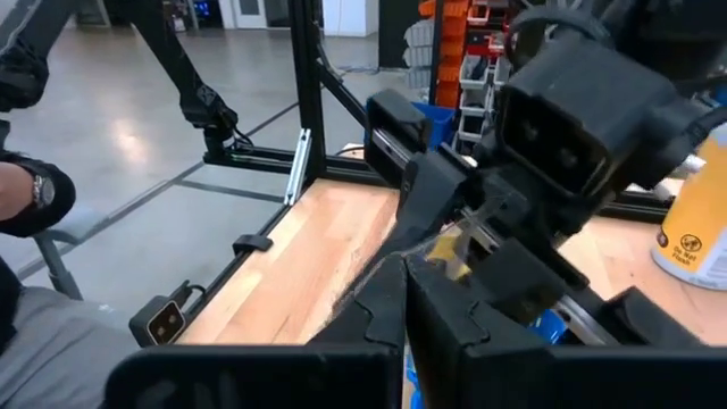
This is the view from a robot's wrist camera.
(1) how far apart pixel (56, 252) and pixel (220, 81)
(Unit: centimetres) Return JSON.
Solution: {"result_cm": 394.0}
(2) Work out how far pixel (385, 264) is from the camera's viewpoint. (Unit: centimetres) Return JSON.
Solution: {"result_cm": 9.7}
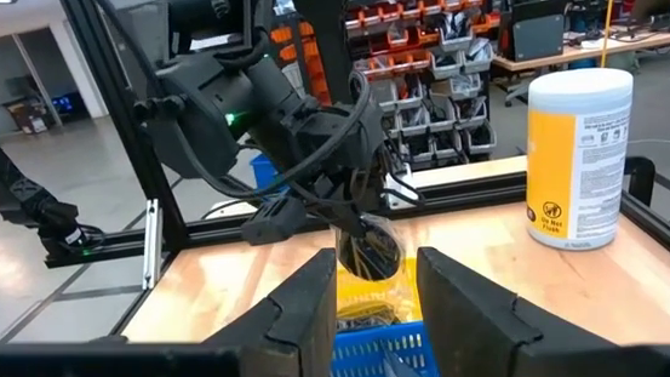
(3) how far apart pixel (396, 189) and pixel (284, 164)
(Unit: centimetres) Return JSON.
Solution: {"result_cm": 38.8}
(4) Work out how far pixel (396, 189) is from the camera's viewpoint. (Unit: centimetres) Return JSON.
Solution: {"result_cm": 69.7}
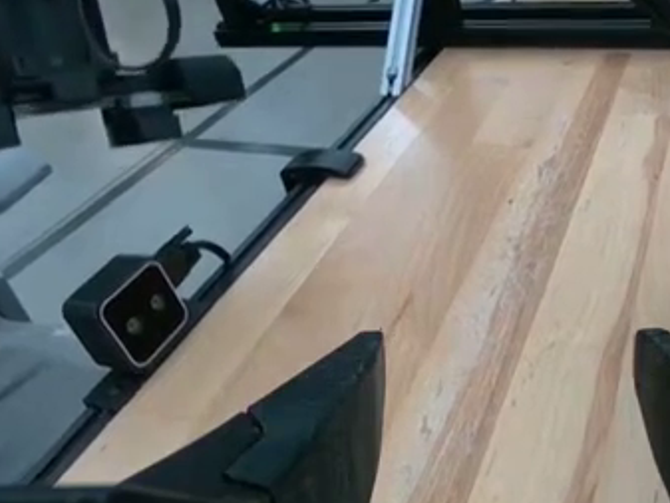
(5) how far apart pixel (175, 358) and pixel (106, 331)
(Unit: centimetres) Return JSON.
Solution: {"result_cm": 4.1}
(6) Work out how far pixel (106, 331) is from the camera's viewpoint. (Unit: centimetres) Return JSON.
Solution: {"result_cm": 33.6}
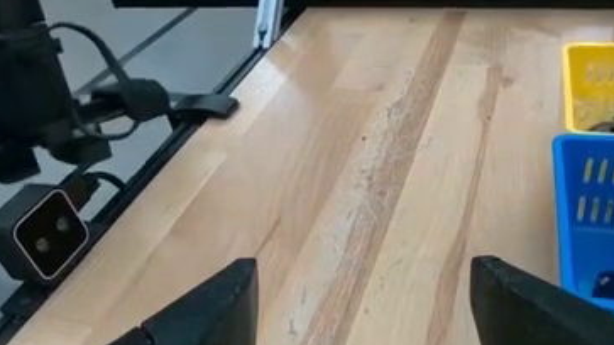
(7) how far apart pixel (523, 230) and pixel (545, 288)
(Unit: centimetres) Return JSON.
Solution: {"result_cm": 24.4}
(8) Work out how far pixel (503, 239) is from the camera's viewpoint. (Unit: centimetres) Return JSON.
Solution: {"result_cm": 31.2}
